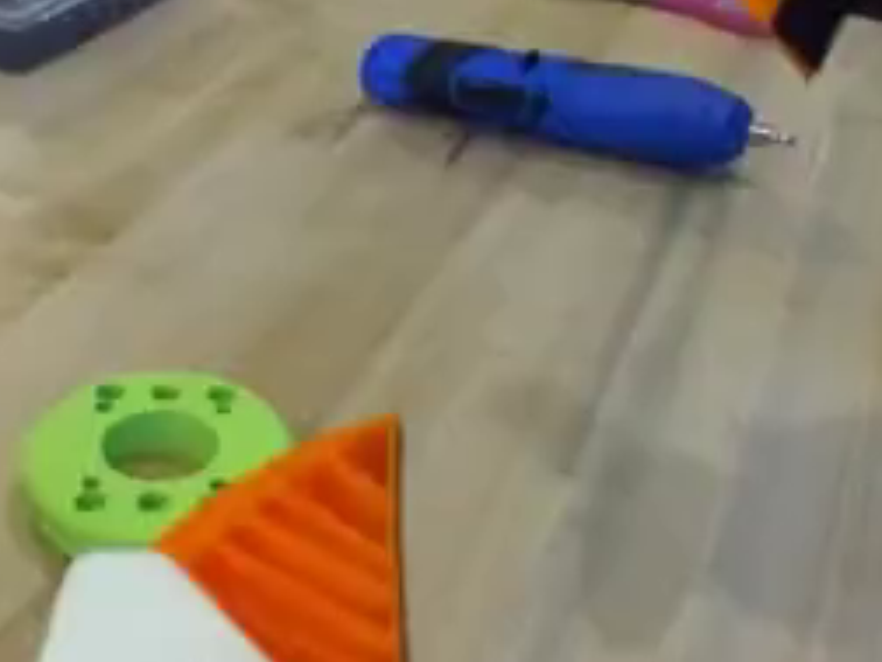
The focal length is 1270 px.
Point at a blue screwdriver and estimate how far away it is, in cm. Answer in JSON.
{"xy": [554, 92], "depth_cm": 65.4}
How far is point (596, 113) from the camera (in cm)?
65.1
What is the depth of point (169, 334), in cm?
50.7
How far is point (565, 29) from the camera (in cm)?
81.4
